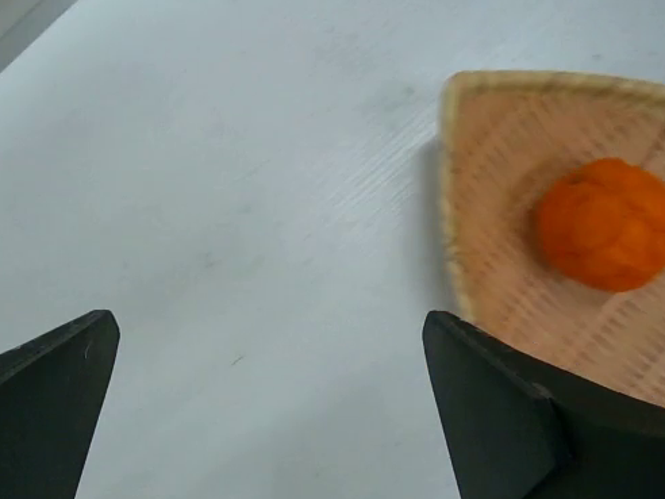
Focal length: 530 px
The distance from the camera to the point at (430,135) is 13 in.
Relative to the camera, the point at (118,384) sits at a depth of 13 in.
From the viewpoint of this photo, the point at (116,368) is 13 in away.
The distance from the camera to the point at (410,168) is 13 in.
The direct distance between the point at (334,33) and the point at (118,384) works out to 11 in.
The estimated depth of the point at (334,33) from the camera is 14 in.
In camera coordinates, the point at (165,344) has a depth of 13 in.
